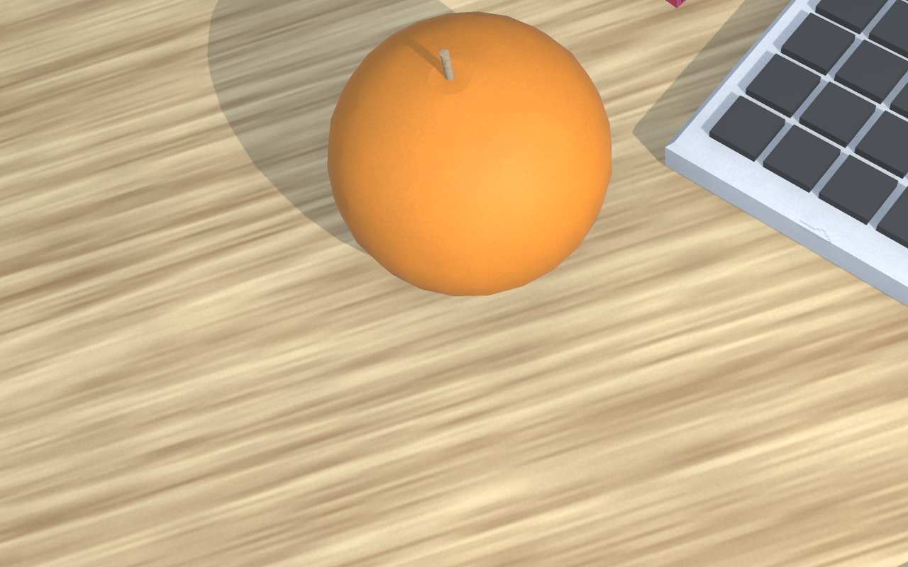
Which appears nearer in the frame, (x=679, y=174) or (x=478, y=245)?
(x=478, y=245)

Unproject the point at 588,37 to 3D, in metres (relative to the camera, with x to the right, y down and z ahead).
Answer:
(0.045, -0.082, 0.447)

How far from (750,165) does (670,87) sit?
1.90 inches

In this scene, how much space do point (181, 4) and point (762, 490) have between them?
0.874 feet

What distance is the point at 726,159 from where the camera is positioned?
15.77 inches

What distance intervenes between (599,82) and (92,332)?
181 mm

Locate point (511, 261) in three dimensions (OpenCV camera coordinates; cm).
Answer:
(1.5, -0.6, 36.2)

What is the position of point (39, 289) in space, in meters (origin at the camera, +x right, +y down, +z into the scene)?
(-0.134, 0.002, 0.432)

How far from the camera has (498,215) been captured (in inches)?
13.82

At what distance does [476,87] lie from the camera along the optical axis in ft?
1.152

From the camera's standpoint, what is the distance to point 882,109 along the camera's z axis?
1.315ft

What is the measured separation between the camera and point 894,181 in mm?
385

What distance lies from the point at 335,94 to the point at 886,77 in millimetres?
177

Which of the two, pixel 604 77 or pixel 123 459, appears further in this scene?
pixel 604 77

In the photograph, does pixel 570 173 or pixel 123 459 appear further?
pixel 123 459

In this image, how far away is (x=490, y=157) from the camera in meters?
0.347

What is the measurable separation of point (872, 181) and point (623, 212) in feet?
0.243

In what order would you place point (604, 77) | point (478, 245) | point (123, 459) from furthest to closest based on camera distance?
point (604, 77)
point (123, 459)
point (478, 245)

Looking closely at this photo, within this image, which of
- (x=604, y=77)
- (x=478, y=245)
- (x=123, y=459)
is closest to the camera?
(x=478, y=245)

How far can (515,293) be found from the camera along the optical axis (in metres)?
0.406

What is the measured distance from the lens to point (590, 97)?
36.7 centimetres

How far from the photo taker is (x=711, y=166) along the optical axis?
40.1 cm

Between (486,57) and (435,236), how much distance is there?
0.050 m
